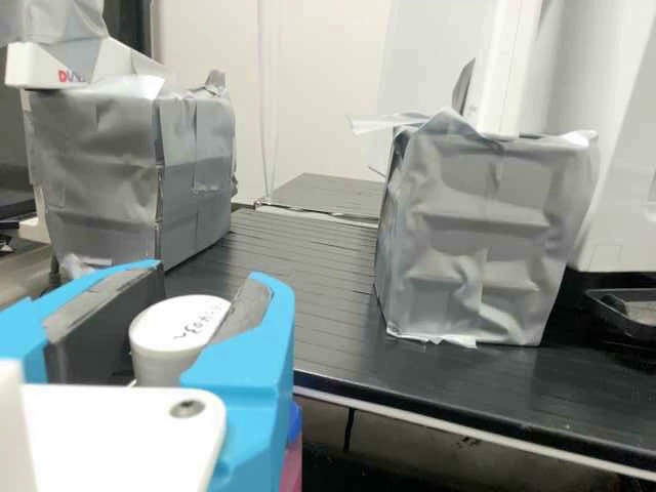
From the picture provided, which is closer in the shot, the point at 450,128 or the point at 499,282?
the point at 450,128

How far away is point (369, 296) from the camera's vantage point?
0.301 m

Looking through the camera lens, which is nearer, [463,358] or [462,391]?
[462,391]

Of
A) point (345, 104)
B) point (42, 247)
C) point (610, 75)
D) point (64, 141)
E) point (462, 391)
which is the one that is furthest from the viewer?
point (345, 104)

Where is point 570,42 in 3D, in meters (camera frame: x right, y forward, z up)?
(0.139, 0.264, 0.119)

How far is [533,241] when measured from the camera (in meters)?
0.235

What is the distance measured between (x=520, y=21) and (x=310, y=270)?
206 millimetres

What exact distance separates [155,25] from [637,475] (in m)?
1.229

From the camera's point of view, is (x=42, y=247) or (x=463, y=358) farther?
(x=42, y=247)

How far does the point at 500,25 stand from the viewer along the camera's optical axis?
21.2cm

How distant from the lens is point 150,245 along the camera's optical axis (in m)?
0.286

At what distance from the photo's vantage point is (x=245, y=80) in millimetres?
1063

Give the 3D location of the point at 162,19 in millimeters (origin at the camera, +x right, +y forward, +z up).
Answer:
(-404, 1078, 540)

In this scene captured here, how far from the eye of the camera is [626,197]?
247 mm

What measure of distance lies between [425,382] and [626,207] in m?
0.151

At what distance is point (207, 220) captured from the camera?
344 millimetres

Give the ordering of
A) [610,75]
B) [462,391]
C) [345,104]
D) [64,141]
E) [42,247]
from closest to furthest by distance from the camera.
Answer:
[462,391], [610,75], [64,141], [42,247], [345,104]

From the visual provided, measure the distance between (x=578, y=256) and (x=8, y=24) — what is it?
0.348 meters

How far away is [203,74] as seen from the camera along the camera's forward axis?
1.088m

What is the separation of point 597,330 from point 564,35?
179mm

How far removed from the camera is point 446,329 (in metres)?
0.251

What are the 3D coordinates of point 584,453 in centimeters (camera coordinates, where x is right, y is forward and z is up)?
(10.4, 18.6, -8.6)

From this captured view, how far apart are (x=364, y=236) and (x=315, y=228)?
51 millimetres
